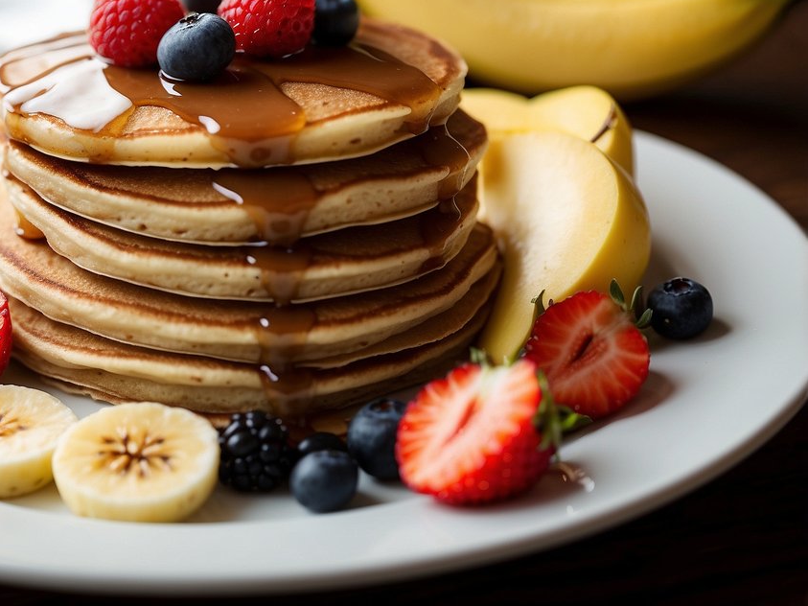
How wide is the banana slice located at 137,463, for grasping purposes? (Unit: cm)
about 3.3 cm
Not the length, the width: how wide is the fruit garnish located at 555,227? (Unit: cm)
about 4.1 cm
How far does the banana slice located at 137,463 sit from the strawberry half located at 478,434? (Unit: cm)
about 6.8 cm
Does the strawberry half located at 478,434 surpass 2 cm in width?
yes
